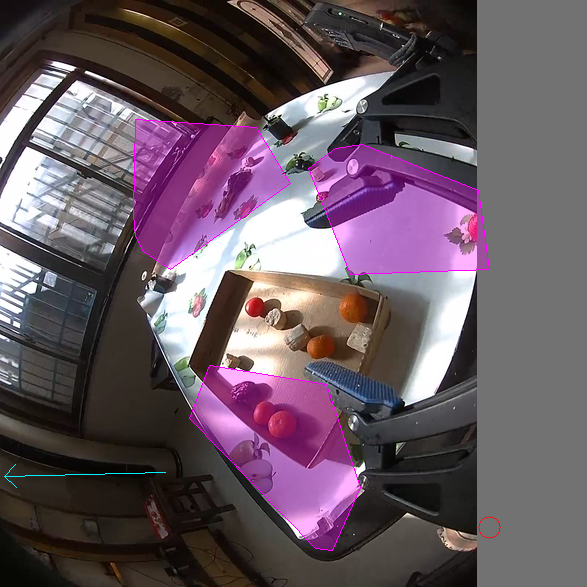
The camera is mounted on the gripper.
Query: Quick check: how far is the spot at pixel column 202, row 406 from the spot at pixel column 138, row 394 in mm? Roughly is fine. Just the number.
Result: 1494
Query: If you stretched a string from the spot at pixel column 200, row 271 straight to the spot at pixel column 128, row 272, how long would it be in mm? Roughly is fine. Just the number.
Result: 918
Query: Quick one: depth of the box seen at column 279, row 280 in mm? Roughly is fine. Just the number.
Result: 340
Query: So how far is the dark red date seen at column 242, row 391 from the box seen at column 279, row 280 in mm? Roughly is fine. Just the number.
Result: 174
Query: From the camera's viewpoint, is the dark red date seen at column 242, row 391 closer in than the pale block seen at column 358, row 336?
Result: no
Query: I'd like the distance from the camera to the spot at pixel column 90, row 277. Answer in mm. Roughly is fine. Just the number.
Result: 1242
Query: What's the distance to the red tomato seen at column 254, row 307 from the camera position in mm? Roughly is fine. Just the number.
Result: 354
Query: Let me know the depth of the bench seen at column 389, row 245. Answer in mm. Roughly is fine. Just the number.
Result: 242
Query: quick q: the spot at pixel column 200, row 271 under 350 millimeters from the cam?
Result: no
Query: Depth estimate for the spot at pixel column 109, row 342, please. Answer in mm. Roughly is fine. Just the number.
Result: 1301
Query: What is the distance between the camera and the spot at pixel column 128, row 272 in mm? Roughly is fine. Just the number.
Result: 1271
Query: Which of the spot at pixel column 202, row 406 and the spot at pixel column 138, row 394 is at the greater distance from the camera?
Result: spot at pixel column 138, row 394
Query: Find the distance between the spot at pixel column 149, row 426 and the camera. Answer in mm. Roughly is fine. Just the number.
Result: 1599
